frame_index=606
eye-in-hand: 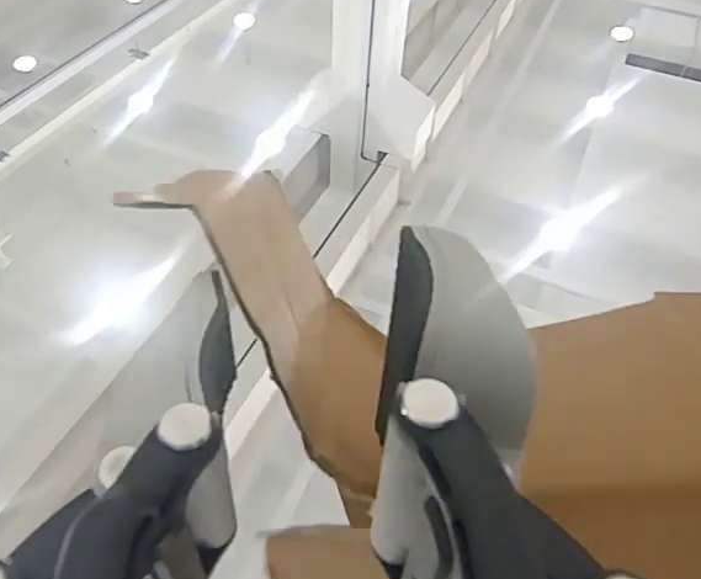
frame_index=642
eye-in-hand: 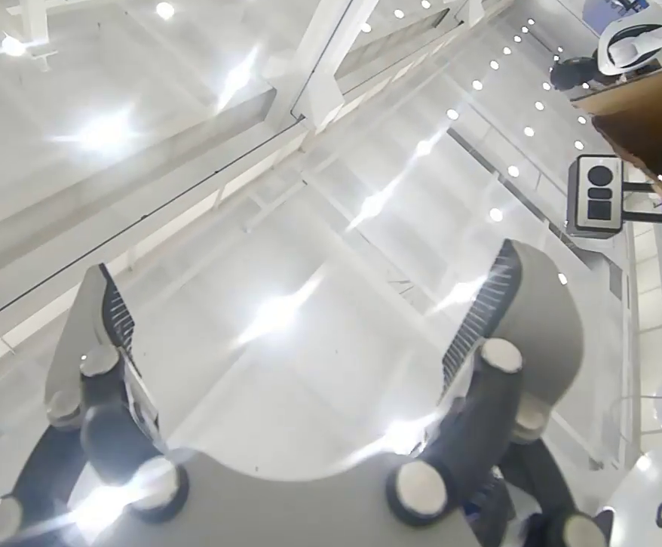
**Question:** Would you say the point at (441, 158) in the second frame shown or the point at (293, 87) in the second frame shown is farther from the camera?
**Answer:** point at (441, 158) in the second frame shown

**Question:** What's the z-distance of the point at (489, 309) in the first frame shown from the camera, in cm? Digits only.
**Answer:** 10

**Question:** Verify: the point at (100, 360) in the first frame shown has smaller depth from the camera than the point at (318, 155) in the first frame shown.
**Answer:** Yep

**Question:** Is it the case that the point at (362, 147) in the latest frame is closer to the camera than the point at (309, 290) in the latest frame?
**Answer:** Nope

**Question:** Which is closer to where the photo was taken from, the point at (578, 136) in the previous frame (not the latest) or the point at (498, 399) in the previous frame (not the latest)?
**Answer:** point at (498, 399) in the previous frame (not the latest)

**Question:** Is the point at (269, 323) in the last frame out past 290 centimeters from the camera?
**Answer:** Yep

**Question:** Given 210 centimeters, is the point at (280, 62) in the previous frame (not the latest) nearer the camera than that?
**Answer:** Nope

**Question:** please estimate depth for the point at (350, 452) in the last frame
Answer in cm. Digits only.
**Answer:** 371

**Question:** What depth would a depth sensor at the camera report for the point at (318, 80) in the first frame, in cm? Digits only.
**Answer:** 516

